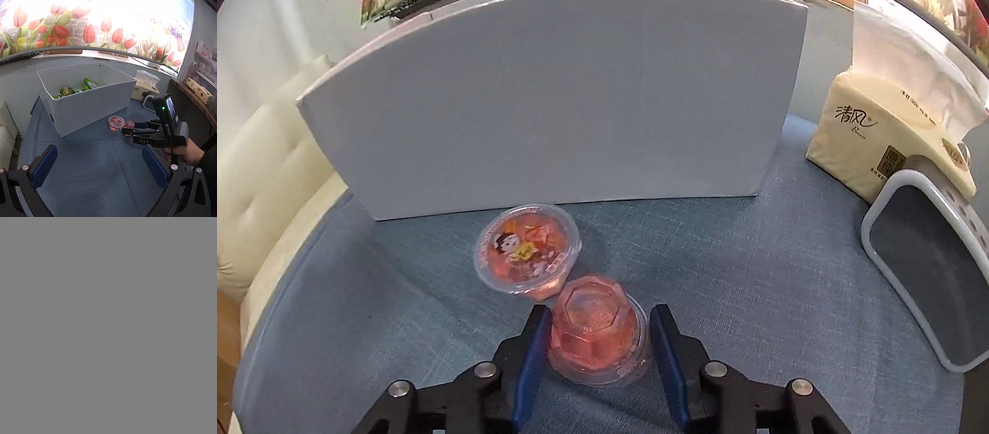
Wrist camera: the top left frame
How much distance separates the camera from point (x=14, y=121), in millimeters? 568 mm
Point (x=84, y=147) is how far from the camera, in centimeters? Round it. 24 cm
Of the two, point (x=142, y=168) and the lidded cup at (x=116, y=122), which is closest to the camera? point (x=142, y=168)
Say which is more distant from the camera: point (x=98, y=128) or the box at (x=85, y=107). point (x=98, y=128)
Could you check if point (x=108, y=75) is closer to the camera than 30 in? yes
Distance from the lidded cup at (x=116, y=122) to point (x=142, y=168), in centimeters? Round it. 15 cm
